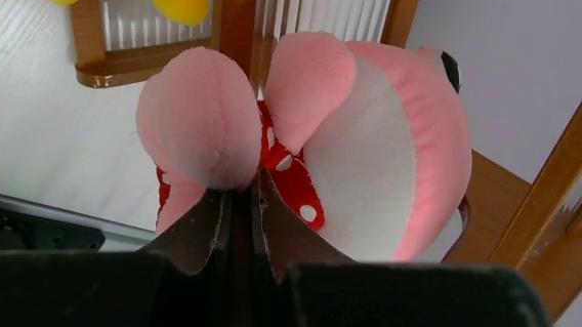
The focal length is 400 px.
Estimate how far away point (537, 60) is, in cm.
42.6
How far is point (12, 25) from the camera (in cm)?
27.6
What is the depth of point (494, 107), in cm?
43.5
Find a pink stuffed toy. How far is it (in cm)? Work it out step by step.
Position in the image: (358, 132)
Opposite edges: (137, 118), (471, 165)
Size in the image = sqrt((471 - 137)**2 + (165 - 118)**2) = 337 px
True size ~ 12.6 cm
Depth = focal length * true size / size in the image = 400 * 12.6 / 337 = 15.0 cm
